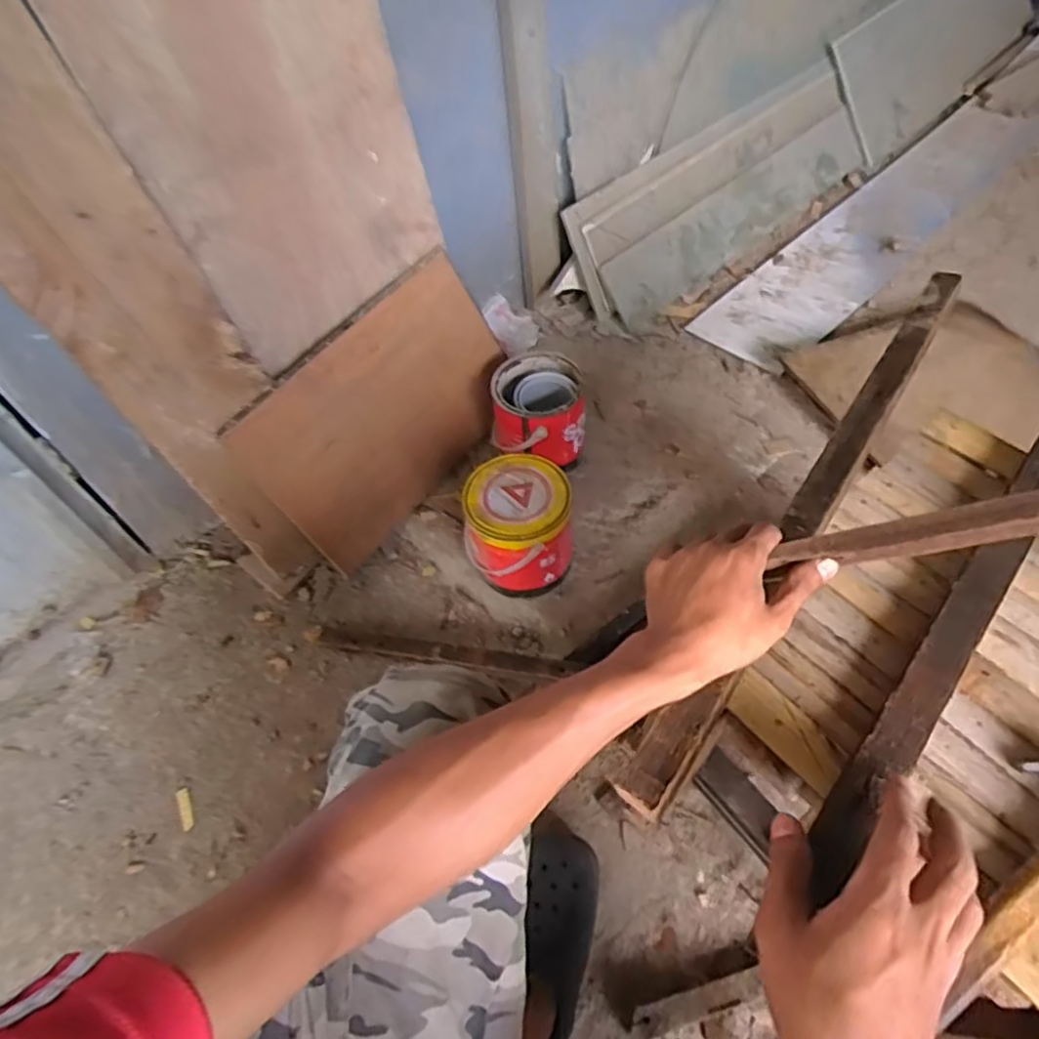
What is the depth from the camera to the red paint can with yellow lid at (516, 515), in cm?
94.6
